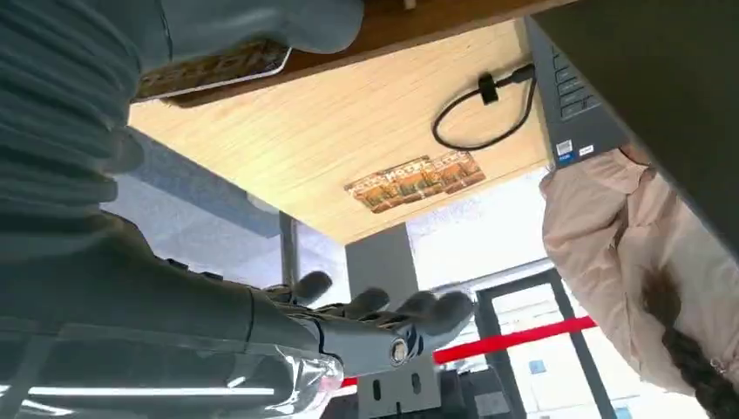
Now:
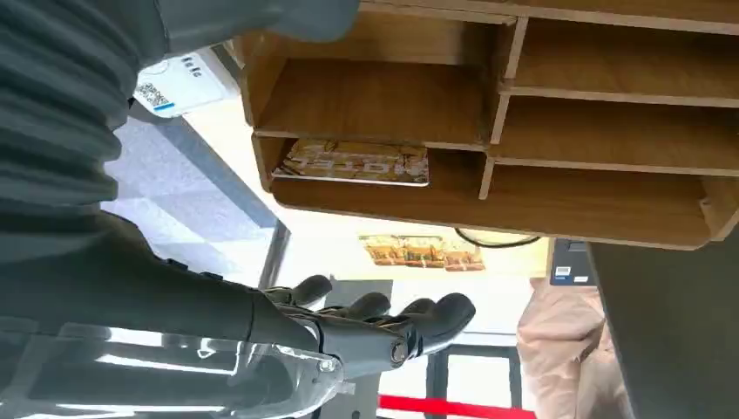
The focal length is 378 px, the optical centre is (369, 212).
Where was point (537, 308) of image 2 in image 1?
[555, 210]
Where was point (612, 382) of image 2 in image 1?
[654, 255]
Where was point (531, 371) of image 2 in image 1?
[570, 273]
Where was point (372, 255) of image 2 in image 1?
[366, 203]
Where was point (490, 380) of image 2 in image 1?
[537, 306]
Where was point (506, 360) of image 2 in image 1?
[548, 285]
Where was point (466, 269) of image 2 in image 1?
[466, 184]
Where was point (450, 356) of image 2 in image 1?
[493, 300]
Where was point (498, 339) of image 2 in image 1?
[533, 267]
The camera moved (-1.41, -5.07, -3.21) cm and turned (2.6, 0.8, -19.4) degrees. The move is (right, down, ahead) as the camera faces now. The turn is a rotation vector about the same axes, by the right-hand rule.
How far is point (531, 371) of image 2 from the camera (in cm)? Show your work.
Match in image 1: (570, 273)
Lens distortion: small
Without the rotation = (570, 273) rotated by (-2.6, -0.8, 19.4) degrees = (531, 353)
Shift in y = 353 - 371 = -18 px
Pixels from centre = 353 - 212 = 141 px
Depth = (focal length * move down - pixels from centre * move ahead) / shift = (378 * (-5.07) - 141 * (-3.21)) / (-18) = (-1916.46 - (-452.61)) / (-18) = -1463.85 / (-18) = 81.3 cm
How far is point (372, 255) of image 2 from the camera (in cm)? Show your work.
Match in image 1: (366, 203)
Lens distortion: small
Without the rotation = (366, 203) rotated by (-2.6, -0.8, 19.4) degrees = (361, 218)
Shift in y = 218 - 255 = -37 px
Pixels from centre = 218 - 212 = 6 px
Depth = (focal length * move down - pixels from centre * move ahead) / shift = (378 * (-5.07) - 6 * (-3.21)) / (-37) = (-1916.46 - (-19.26)) / (-37) = -1897.2 / (-37) = 51.3 cm
